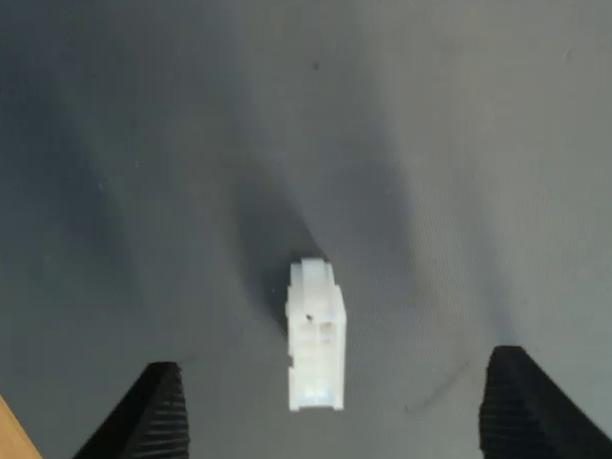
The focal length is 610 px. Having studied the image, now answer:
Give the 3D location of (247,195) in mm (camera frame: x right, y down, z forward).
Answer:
(-13, -8, 137)

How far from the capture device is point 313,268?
0.140 meters

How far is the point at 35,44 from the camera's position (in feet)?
0.400

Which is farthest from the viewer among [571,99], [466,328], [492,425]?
[466,328]

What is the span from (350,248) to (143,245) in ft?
0.157

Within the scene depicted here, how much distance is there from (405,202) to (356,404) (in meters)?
0.059

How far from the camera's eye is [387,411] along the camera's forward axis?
0.541ft

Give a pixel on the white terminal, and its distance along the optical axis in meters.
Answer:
(315, 335), 0.128 meters

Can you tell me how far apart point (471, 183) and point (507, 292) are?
3.1 cm

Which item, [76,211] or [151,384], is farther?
[76,211]

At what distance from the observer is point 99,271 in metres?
0.144

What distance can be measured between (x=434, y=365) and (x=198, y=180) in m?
0.077

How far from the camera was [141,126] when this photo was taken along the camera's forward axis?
13.0cm

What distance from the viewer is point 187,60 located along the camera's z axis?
0.124 meters

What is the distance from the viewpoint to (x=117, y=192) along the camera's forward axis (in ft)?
0.445

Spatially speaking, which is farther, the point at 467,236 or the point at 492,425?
the point at 467,236

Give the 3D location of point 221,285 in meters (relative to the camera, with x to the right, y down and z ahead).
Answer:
(-0.020, 0.013, 0.147)

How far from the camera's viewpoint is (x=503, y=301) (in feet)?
0.497
